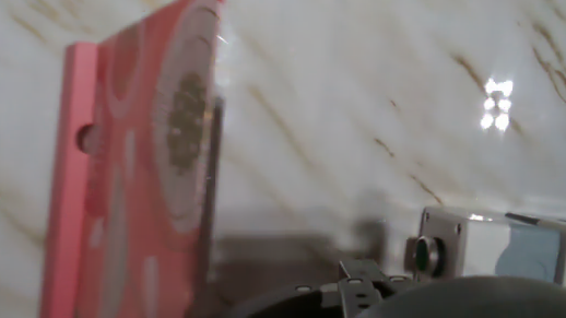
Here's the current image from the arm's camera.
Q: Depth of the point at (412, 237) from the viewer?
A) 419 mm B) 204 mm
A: A) 419 mm
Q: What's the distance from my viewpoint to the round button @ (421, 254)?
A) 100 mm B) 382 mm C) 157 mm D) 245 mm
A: B) 382 mm
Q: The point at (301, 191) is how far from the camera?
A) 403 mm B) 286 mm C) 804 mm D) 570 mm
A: A) 403 mm
